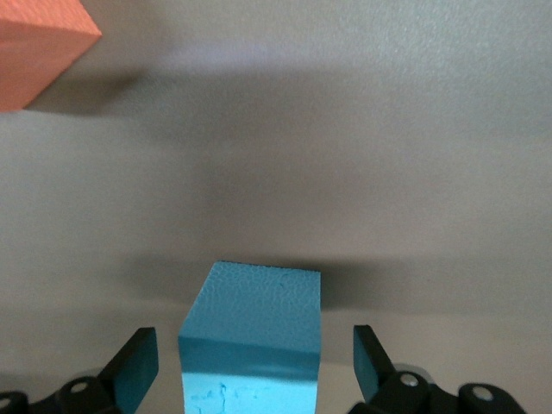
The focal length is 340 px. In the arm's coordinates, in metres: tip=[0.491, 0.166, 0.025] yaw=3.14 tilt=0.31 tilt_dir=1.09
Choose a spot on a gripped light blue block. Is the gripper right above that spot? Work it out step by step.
Gripped light blue block: at (250, 334)
Where the gripper would land: (255, 329)
Error right in the image: about 0.002 m
Error up in the image: about 0.015 m
Image right, in the arm's axes = (cos(yaw), sin(yaw)) = (cos(3.14), sin(3.14)) = (-1.000, 0.002)
Image up, in the arm's axes = (-sin(yaw), cos(yaw)) = (-0.002, -1.000)
Move = error right * image right + error up * image up = 0.002 * (-1.000, 0.002) + 0.015 * (-0.002, -1.000) = (-0.002, -0.015) m
Target = tip + move = (0.491, 0.166) + (-0.002, -0.015) = (0.489, 0.151) m
Length of the move = sqrt((-0.002)^2 + (-0.015)^2) = 0.015 m
Lined up (within 0.02 m)? 0.015 < 0.02, so yes
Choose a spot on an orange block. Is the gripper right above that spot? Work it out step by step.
Orange block: at (45, 34)
Where the gripper would land: (255, 329)
Error right in the image: about -0.075 m
Error up in the image: about 0.132 m
Image right, in the arm's axes = (cos(yaw), sin(yaw)) = (cos(3.14), sin(3.14)) = (-1.000, 0.002)
Image up, in the arm's axes = (-sin(yaw), cos(yaw)) = (-0.002, -1.000)
Move = error right * image right + error up * image up = -0.075 * (-1.000, 0.002) + 0.132 * (-0.002, -1.000) = (0.075, -0.132) m
Target = tip + move = (0.491, 0.166) + (0.075, -0.132) = (0.566, 0.034) m
Length of the move = sqrt(0.075^2 + (-0.132)^2) = 0.152 m
Lined up (within 0.02 m)? 0.152 >= 0.02, so no
